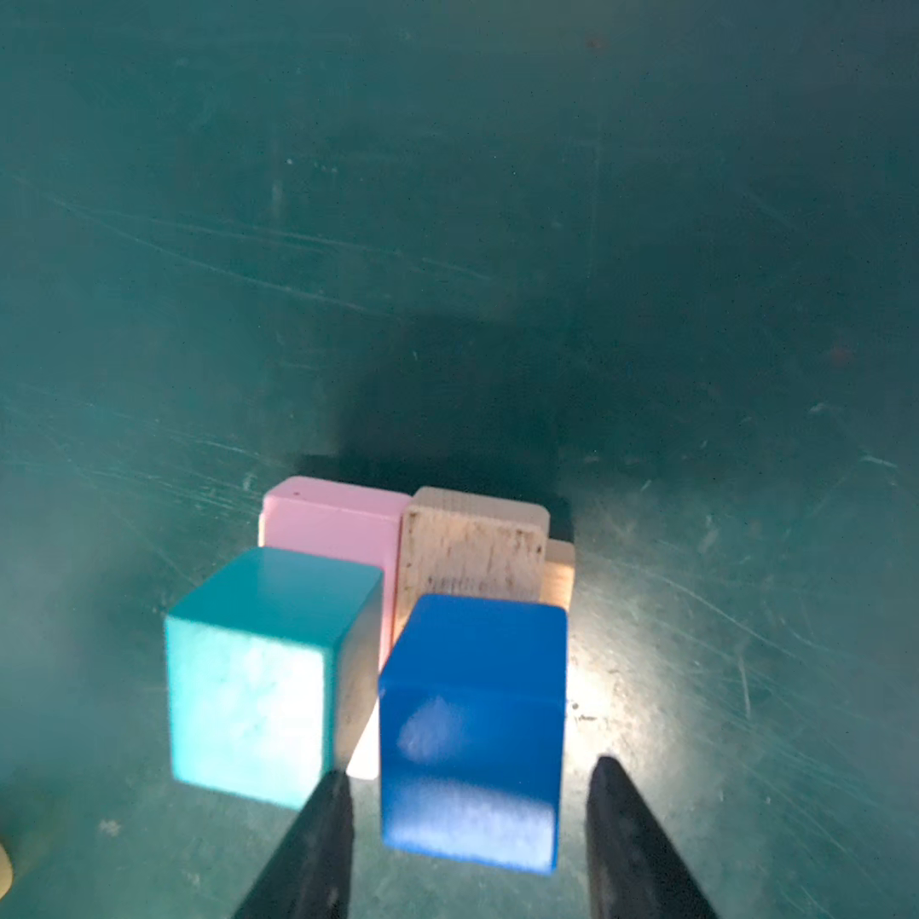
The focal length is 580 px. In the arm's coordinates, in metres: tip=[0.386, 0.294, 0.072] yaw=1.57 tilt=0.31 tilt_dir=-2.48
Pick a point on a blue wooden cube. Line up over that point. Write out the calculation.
Blue wooden cube: at (474, 679)
Spot straight below the gripper: (447, 799)
Offset right in the picture ~ 0.004 m
Offset up in the picture ~ 0.022 m
Picture right, in the arm's axes = (cos(yaw), sin(yaw)) = (cos(1.57), sin(1.57)) = (0.001, 1.000)
Picture up, in the arm's axes = (-sin(yaw), cos(yaw)) = (-1.000, 0.001)
Move = offset right * picture right + offset up * picture up = 0.004 * (0.001, 1.000) + 0.022 * (-1.000, 0.001) = (-0.022, 0.004) m
Target = tip + move = (0.386, 0.294) + (-0.022, 0.004) = (0.364, 0.298) m
Distance to move = sqrt((-0.022)**2 + 0.004**2) = 0.022 m
Lined up before the move (within 0.02 m)? 0.022 >= 0.02, so no
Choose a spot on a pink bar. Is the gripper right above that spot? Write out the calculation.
Pink bar: at (332, 520)
Spot straight below the gripper: (447, 799)
Offset right in the picture ~ -0.029 m
Offset up in the picture ~ 0.036 m
Picture right, in the arm's axes = (cos(yaw), sin(yaw)) = (cos(1.57), sin(1.57)) = (0.001, 1.000)
Picture up, in the arm's axes = (-sin(yaw), cos(yaw)) = (-1.000, 0.001)
Move = offset right * picture right + offset up * picture up = -0.029 * (0.001, 1.000) + 0.036 * (-1.000, 0.001) = (-0.036, -0.029) m
Target = tip + move = (0.386, 0.294) + (-0.036, -0.029) = (0.350, 0.265) m
Distance to move = sqrt((-0.036)**2 + (-0.029)**2) = 0.046 m
Lined up (within 0.02 m)? 0.046 >= 0.02, so no
